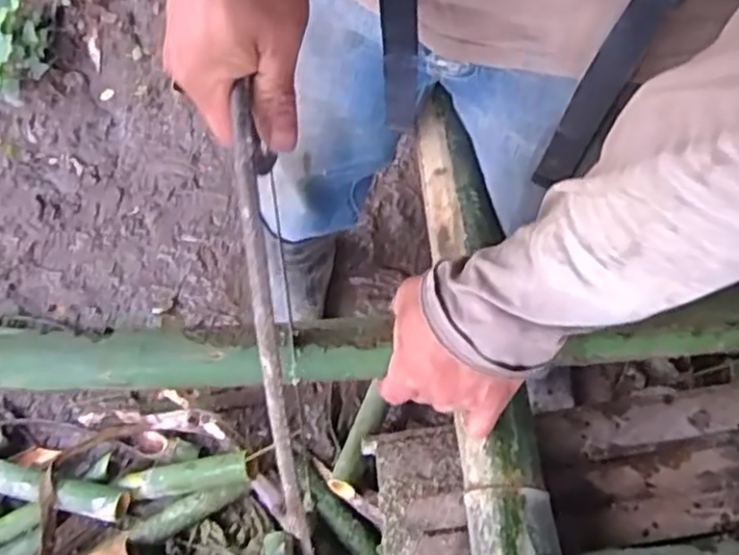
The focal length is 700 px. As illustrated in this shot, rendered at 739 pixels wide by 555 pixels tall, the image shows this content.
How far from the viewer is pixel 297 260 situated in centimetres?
99.9

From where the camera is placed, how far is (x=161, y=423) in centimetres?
104.0

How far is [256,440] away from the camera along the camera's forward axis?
1.106 metres

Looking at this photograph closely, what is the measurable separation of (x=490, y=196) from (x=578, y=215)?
24.4 cm

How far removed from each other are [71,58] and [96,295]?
478 mm

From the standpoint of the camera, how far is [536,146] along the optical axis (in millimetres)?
514

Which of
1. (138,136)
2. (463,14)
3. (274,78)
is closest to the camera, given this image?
(274,78)

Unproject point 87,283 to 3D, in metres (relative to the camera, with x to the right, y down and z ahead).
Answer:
(-0.488, 0.011, 1.200)

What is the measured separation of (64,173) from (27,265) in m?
0.185

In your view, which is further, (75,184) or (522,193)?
(75,184)

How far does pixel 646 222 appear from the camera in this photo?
0.342 meters

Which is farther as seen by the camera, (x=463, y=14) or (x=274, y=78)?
(x=463, y=14)

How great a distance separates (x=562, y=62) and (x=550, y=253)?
0.123 metres

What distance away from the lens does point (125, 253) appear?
4.015ft

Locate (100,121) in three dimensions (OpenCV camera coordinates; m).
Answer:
(-0.506, -0.292, 1.308)

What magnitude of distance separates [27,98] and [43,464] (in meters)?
0.668

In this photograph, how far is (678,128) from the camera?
1.027 feet

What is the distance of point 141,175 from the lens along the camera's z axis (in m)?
1.278

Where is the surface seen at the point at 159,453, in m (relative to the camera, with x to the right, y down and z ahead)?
(-0.318, 0.265, 1.054)

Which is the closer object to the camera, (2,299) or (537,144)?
(537,144)

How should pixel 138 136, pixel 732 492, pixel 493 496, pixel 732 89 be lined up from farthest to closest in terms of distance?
pixel 138 136
pixel 732 492
pixel 493 496
pixel 732 89

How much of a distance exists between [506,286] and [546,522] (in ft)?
0.603

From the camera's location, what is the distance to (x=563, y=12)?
404 millimetres
